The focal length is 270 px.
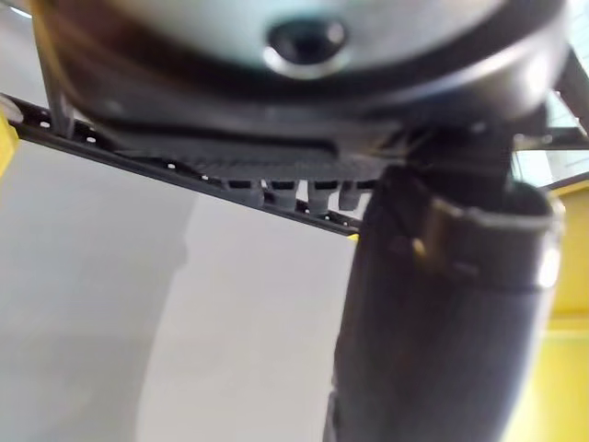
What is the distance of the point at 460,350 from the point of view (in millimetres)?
48

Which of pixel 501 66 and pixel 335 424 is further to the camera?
pixel 335 424

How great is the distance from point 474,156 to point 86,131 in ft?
1.640

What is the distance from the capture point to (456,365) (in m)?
0.048

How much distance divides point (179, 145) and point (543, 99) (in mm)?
78

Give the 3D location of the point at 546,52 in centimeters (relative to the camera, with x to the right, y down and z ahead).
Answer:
(4.1, -3.2, 4.6)

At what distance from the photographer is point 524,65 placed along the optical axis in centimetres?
5.0

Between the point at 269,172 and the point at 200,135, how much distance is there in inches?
0.84

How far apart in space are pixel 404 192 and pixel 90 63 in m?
0.060

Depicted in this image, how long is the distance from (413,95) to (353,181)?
0.037 meters

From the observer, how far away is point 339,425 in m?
0.070

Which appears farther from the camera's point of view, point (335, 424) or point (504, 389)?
point (335, 424)

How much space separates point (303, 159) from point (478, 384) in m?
0.059

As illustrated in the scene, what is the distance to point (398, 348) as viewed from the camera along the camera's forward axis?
52 mm

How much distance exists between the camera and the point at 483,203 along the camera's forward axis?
43mm

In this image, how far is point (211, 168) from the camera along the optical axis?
0.077m

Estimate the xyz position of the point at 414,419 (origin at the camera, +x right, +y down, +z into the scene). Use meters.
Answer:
(0.021, 0.035, 0.053)

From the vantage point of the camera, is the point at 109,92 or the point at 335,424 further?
the point at 335,424

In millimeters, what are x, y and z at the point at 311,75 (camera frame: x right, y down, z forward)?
(1, -29, 50)

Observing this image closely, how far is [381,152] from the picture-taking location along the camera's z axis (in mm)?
62

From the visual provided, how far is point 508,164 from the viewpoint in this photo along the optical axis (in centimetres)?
4.4
